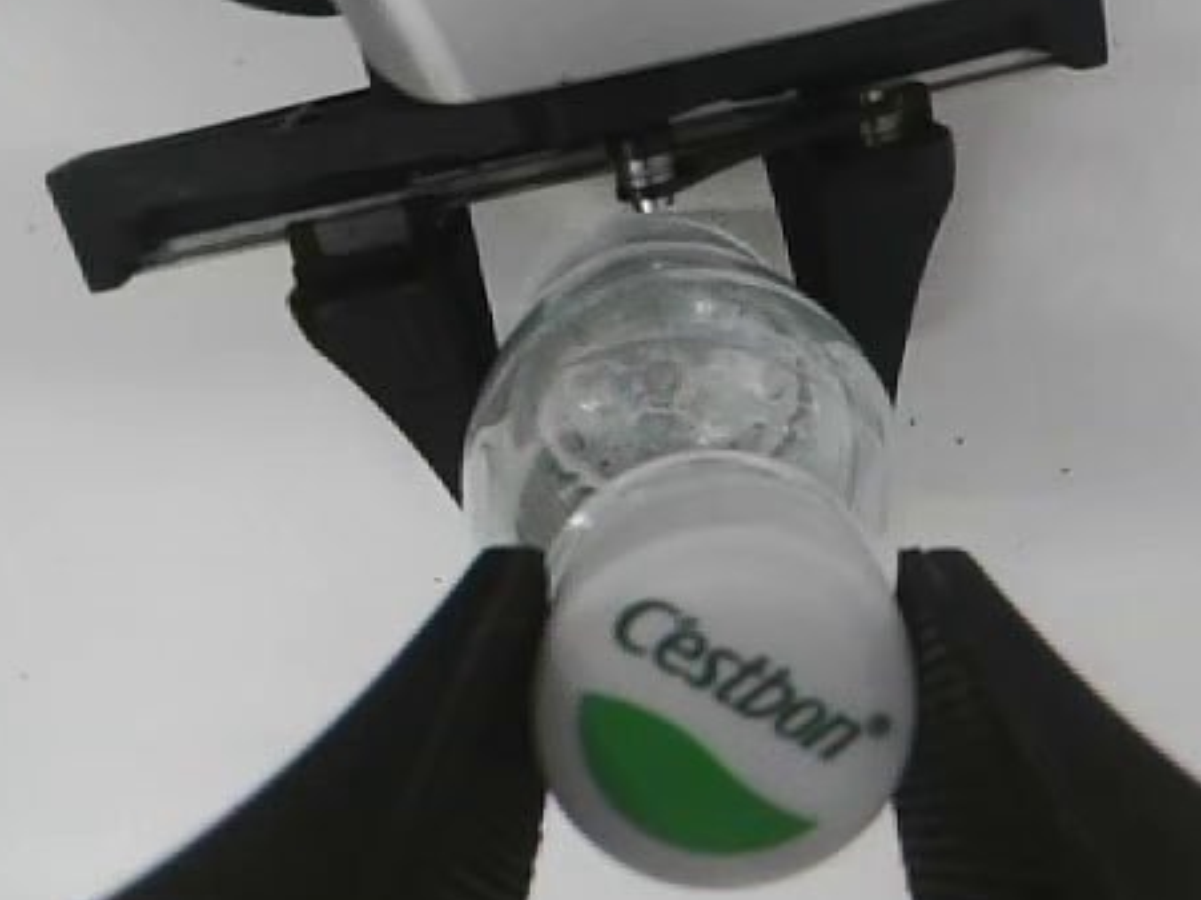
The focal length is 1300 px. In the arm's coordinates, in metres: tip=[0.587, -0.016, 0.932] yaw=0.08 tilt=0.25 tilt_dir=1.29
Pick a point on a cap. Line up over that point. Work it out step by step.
Cap: pixel (722, 698)
Spot straight below the gripper: (726, 651)
Error right in the picture ≈ -0.002 m
Error up in the picture ≈ 0.003 m
Picture right, in the arm's axes = (cos(yaw), sin(yaw)) = (cos(0.08), sin(0.08)) = (0.997, 0.080)
Picture up, in the arm's axes = (-sin(yaw), cos(yaw)) = (-0.080, 0.997)
Move = error right × picture right + error up × picture up = -0.002 × (0.997, 0.080) + 0.003 × (-0.080, 0.997) = (-0.002, 0.003) m
Goal = tip + move = (0.587, -0.016) + (-0.002, 0.003) = (0.585, -0.013) m
Distance to move = √((-0.002)² + 0.003²) = 0.004 m
Lined up before the move (within 0.02 m)? 0.004 < 0.02, so yes
